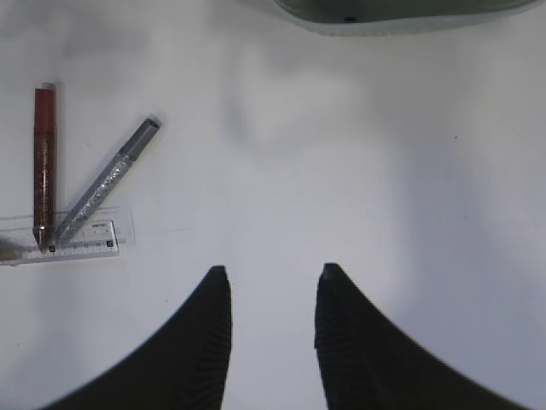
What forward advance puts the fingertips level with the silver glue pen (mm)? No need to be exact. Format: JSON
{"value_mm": 199}

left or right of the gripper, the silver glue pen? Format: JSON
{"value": "left"}

